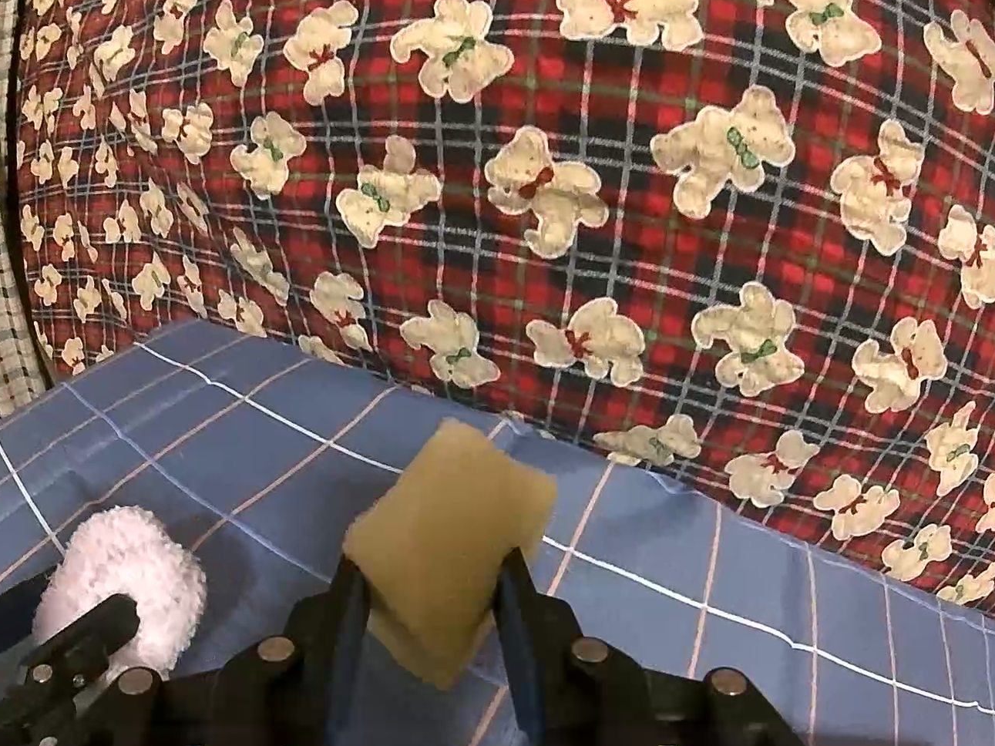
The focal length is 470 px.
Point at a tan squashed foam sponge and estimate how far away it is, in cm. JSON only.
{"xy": [445, 529], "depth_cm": 11.5}
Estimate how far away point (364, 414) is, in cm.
34.7
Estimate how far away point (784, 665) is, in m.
0.190
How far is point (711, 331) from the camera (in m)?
0.231
